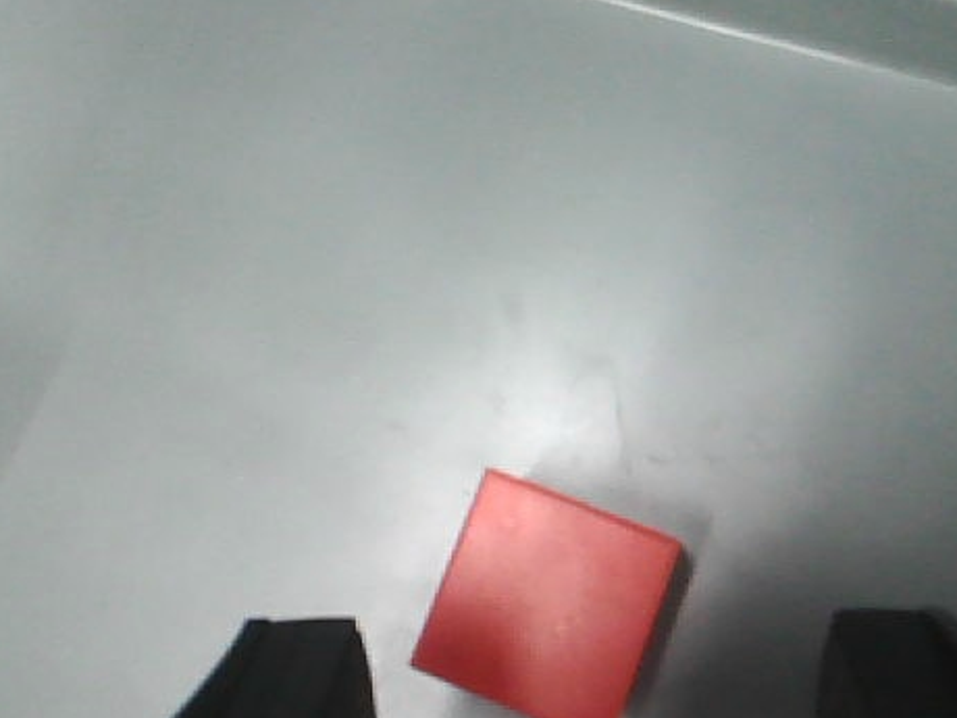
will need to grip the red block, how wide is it 0.035m
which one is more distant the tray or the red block The tray
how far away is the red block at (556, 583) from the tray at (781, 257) 0.084m
